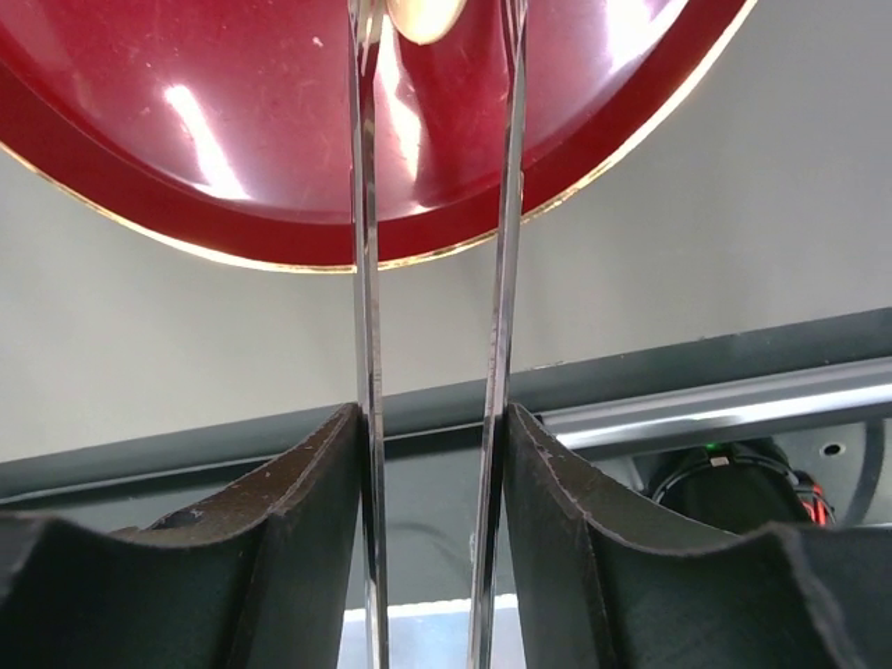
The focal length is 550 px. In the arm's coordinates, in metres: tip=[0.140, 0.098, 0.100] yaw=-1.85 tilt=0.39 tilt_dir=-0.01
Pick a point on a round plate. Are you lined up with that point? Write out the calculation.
Round plate: pixel (190, 117)
Spot straight below the gripper: (459, 279)
Offset right in the image ≈ -0.101 m
Offset up in the image ≈ 0.064 m
Image right, in the arm's axes = (cos(yaw), sin(yaw)) = (cos(-1.85), sin(-1.85)) = (-0.276, -0.961)
Image up, in the arm's axes = (-sin(yaw), cos(yaw)) = (0.961, -0.276)
Move = offset right × image right + offset up × image up = -0.101 × (-0.276, -0.961) + 0.064 × (0.961, -0.276) = (0.089, 0.079) m
Goal = tip + move = (0.140, 0.098) + (0.089, 0.079) = (0.229, 0.177) m
Length of the move = √(0.089² + 0.079²) = 0.119 m
Lined up (within 0.02 m)? 0.119 ≥ 0.02, so no
